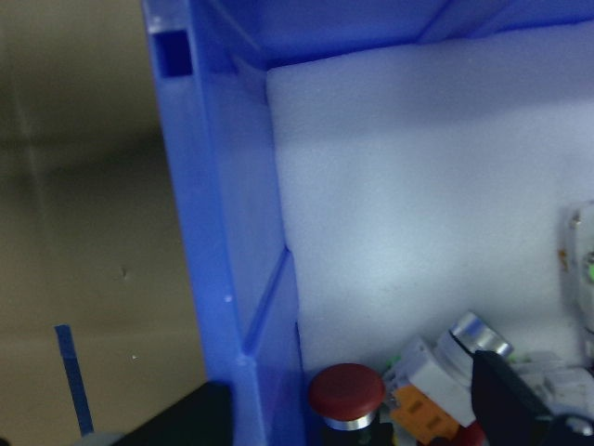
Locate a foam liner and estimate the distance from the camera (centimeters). [419, 186], 20.7 centimetres
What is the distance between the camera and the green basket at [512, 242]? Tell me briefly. I can't tell, because I don't see any green basket.
